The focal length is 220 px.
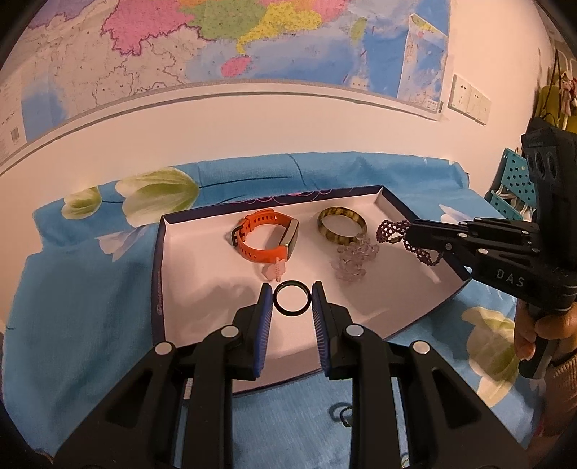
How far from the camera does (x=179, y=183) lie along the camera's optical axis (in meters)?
0.270

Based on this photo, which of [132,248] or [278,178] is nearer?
[132,248]

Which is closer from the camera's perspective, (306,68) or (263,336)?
(263,336)

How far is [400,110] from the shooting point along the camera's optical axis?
329mm

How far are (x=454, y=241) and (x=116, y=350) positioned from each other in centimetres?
27.8

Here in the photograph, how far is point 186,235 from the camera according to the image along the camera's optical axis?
0.755ft

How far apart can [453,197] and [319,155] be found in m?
0.316

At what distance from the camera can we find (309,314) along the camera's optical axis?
0.585 feet

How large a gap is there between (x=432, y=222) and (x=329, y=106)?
23.4 centimetres

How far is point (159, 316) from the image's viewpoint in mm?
138

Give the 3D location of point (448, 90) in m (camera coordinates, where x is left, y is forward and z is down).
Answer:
(-0.349, 0.318, -0.312)

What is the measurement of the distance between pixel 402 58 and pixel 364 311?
1.307 ft

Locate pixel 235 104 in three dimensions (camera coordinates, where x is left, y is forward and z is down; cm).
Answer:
(7.1, 25.0, -16.8)

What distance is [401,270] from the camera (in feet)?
0.732

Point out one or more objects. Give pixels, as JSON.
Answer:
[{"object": "ribbed pinkish sleeve cuff", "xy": [563, 393]}]

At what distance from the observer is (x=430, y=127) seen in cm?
37.5

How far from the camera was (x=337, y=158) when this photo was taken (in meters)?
0.341

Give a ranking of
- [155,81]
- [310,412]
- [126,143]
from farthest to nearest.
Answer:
1. [126,143]
2. [155,81]
3. [310,412]
